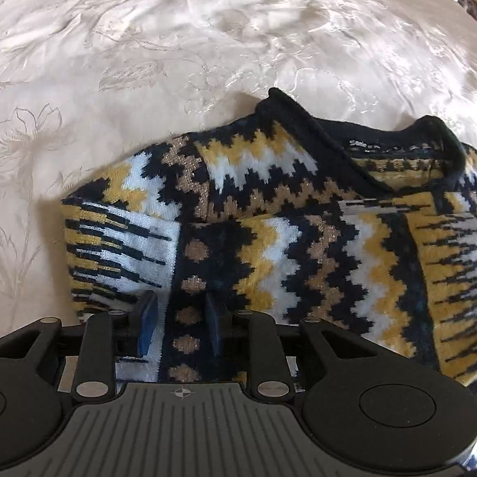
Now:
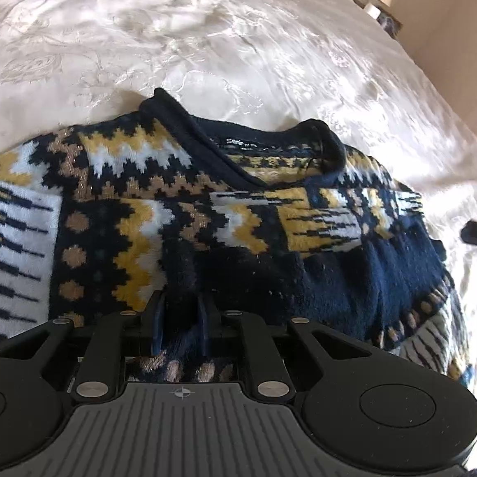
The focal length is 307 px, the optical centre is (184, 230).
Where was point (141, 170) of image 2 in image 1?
[265, 181]
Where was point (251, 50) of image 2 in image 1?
[355, 44]
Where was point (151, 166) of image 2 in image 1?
[275, 175]
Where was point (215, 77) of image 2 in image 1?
[326, 74]
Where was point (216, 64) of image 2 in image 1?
[325, 61]
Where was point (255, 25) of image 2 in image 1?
[352, 18]
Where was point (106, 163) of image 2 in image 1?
[227, 175]
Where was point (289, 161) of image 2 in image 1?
[413, 163]
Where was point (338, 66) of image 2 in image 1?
[437, 56]
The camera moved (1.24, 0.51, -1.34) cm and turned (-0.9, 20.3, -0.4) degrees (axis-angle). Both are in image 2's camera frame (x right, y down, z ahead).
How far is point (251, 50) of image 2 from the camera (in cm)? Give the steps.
In image 1: (355, 44)
Lens distortion: too large to triangulate
Estimated depth ≈ 32.8 cm
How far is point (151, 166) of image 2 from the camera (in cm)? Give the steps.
In image 1: (275, 175)
Lens distortion: too large to triangulate
Estimated depth ≈ 19.2 cm
